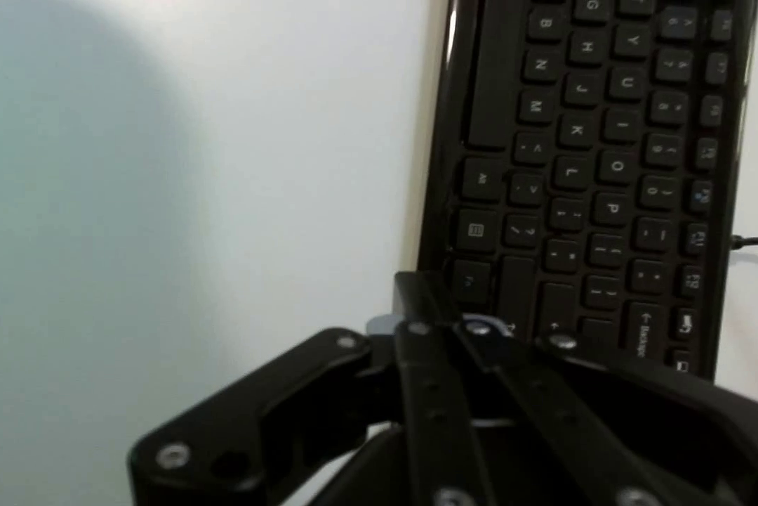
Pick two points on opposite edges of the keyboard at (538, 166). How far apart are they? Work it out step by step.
Real span ≈ 13.5 cm
Endpoints: (431, 154), (735, 190)
Apparent span = sqrt((735 - 431)^2 + (190 - 154)^2) = 306 px
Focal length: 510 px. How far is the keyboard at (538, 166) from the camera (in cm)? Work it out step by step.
Depth = focal length * real span / apparent span = 510 * 13.5 / 306 = 22.5 cm
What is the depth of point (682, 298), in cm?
23.0
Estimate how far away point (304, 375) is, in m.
0.107
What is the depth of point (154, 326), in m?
0.254
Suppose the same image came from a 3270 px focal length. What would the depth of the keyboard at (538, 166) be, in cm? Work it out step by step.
Depth = focal length * real span / apparent span = 3270 * 13.5 / 306 = 144.3 cm
